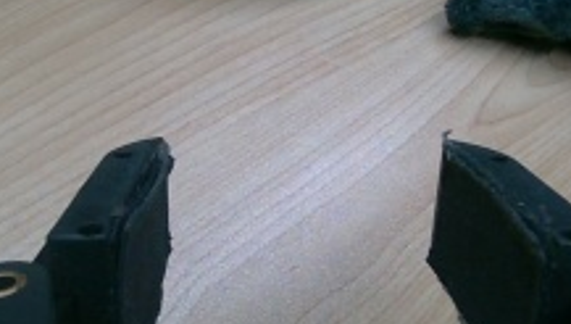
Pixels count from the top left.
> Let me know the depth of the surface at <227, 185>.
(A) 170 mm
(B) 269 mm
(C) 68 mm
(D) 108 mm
A
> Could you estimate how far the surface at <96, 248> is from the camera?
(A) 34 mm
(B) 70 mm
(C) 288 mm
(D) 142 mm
B
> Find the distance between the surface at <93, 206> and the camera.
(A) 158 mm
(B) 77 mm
B
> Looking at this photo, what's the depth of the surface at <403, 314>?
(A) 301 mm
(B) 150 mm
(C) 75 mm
B
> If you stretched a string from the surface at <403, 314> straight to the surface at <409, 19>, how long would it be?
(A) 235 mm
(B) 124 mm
B
